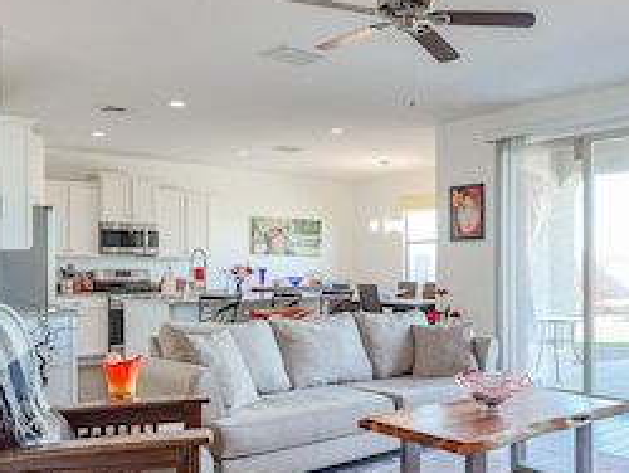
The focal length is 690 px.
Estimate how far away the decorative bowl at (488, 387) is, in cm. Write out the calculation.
Edges: (456, 381), (531, 383)
True size ≈ 38.1 cm
Apparent size = √((531 − 456)² + (383 − 381)²) = 75 px
Depth = focal length × true size ÷ apparent size = 690 × 38.1 ÷ 75 = 350.5 cm
